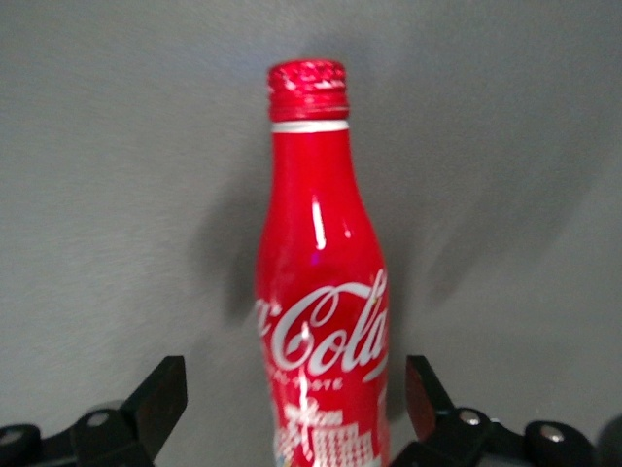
Input: So how far away from us is the coke bottle at pixel x=321, y=291 in this picture? Report lengths in cm. Round it. Reply in plain English.
Output: Roughly 11 cm from the viewpoint.
Input: The point at x=317, y=273 is it farther from camera than the point at x=68, y=198?
Output: Nope.
Input: How far away from the viewer does the point at x=180, y=193 sit? Report lengths in cm. Round it. Reply in plain English.
Output: Roughly 15 cm.
Input: camera to the point at x=224, y=21 distance pls
Report lengths in cm. Round it. Reply in plain English.
Output: Roughly 14 cm from the viewpoint.
Input: For the log: distance between the point at x=180, y=193 and the point at x=174, y=352? Report lengths in cm. Round it. Reply in plain English.
Output: Roughly 7 cm.
Input: is the point at x=470, y=69 nearer to camera compared to the point at x=500, y=314
Output: Yep.
